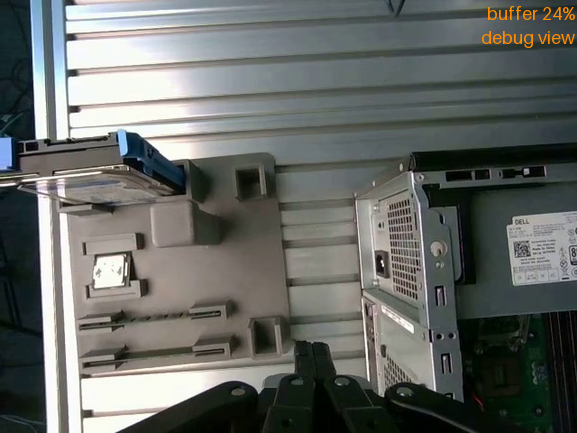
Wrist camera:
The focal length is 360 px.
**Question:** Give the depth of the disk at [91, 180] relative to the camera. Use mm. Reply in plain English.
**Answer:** Roughly 242 millimetres.

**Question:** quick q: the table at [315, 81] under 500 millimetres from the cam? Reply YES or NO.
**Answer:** YES

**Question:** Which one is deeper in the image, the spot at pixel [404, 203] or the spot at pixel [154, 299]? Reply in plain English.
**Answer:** The spot at pixel [154, 299], it's more distant.

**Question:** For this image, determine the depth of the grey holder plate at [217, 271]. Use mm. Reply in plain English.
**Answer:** It's 367 millimetres away.

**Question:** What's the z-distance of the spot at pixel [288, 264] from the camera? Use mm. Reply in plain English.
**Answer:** I'd estimate 374 millimetres.

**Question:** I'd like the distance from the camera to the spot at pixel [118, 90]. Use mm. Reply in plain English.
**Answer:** It's roughly 380 millimetres from the lens.

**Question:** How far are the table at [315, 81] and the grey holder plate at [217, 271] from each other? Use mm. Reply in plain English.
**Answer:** roughly 228 millimetres

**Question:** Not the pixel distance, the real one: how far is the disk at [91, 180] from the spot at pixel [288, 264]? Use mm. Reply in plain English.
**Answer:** Just about 203 millimetres.

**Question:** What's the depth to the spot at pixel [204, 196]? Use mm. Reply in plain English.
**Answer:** Depth: 369 millimetres.

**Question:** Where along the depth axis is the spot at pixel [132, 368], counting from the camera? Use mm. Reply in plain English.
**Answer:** Somewhere near 358 millimetres.

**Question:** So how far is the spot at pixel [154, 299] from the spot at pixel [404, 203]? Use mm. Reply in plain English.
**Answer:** It's about 261 millimetres.

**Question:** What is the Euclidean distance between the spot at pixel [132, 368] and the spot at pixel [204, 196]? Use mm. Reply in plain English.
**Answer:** I'd say 189 millimetres.

